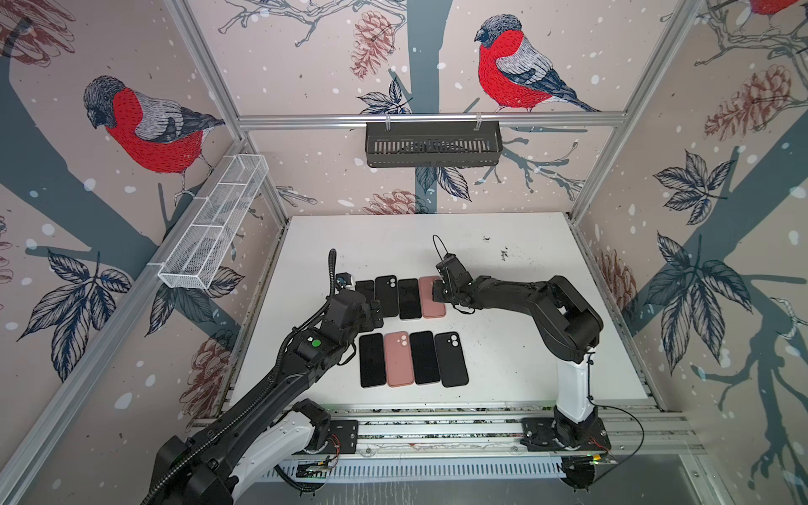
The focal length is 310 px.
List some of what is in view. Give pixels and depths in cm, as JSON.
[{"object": "black phone case", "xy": [451, 362], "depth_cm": 86.3}, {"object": "aluminium base rail", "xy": [639, 427], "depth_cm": 67.2}]
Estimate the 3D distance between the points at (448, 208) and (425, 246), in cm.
21.6
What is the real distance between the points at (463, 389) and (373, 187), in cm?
77.6
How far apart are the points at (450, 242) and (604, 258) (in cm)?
55.3
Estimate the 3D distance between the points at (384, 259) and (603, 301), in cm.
75.4
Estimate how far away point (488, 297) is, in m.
0.69
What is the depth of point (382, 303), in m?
0.99
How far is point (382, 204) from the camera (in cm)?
125.9
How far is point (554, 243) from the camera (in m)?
1.16
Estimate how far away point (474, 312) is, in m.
0.84
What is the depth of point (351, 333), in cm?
64.2
